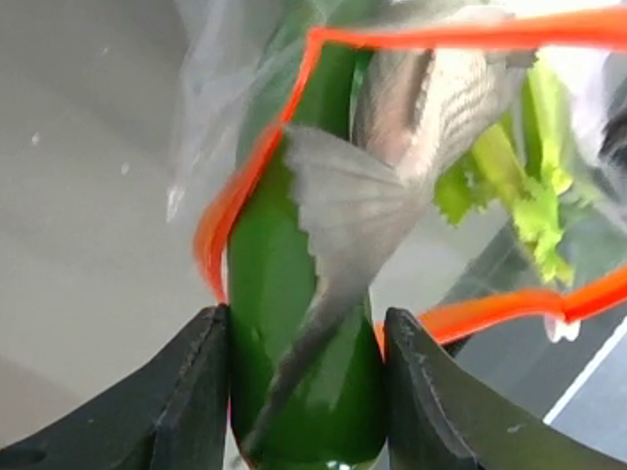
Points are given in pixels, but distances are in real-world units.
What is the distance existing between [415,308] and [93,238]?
7.31 inches

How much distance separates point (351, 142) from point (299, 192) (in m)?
0.015

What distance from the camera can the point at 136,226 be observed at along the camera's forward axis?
28.2 cm

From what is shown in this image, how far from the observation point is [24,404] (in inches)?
11.30

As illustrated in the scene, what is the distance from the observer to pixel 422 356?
0.371 ft

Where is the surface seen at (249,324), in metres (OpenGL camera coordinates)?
(-0.013, -0.018, -0.138)

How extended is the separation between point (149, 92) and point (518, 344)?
0.287m

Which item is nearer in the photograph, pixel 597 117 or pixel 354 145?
pixel 354 145

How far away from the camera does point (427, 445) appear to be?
8.9cm

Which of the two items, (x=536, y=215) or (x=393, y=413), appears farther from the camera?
(x=536, y=215)

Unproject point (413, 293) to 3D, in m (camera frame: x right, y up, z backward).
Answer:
(0.054, -0.032, -0.381)

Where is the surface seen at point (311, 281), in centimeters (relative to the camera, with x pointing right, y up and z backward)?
(0.0, -0.9, -13.9)

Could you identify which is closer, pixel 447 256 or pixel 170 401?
pixel 170 401

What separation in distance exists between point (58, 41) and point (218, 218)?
0.408 ft

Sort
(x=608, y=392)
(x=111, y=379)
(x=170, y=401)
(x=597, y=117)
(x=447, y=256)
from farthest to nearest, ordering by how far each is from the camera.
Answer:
(x=608, y=392)
(x=447, y=256)
(x=111, y=379)
(x=597, y=117)
(x=170, y=401)

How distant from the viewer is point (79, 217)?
0.268m

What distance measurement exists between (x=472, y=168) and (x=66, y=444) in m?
0.216

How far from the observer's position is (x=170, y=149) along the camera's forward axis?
275mm

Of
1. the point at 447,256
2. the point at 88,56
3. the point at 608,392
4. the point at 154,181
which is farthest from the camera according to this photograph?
the point at 608,392

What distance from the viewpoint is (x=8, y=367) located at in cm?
27.7

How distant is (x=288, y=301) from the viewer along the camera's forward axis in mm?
137

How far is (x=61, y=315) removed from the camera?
280 millimetres

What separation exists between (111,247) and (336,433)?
0.573 ft
